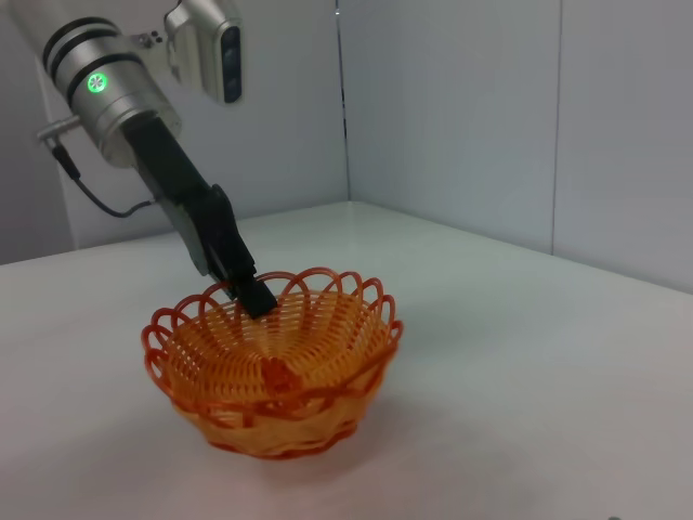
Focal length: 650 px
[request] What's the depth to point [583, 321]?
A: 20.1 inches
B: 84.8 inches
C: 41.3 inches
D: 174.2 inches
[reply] A
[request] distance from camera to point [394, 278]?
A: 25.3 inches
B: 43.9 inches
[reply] A
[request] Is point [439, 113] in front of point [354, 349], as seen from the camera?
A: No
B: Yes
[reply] A
